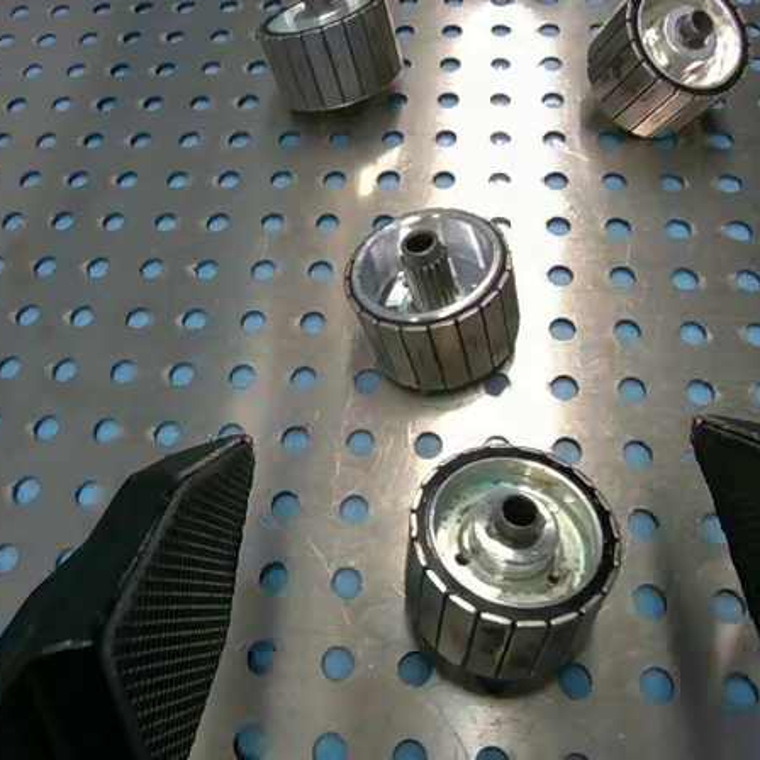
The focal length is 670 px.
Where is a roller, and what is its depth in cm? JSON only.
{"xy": [511, 565], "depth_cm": 10.7}
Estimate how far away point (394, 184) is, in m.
0.177
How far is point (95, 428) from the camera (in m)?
0.151
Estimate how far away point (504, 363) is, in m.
0.151
